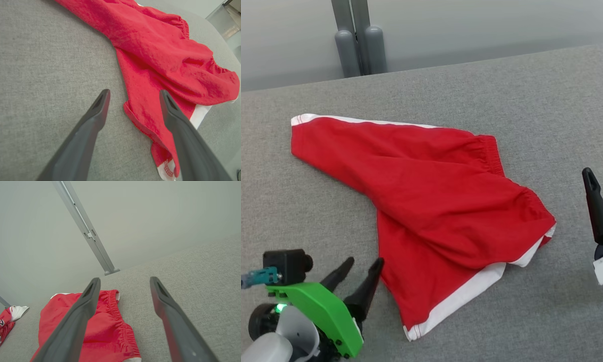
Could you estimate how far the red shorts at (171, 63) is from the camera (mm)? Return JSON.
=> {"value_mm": 165}
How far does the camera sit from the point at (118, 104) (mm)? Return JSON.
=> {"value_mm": 151}
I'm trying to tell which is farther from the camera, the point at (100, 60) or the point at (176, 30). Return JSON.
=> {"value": "point at (176, 30)"}
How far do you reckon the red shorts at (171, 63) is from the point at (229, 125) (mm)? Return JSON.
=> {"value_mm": 224}
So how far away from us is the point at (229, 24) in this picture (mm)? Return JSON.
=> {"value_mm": 2294}
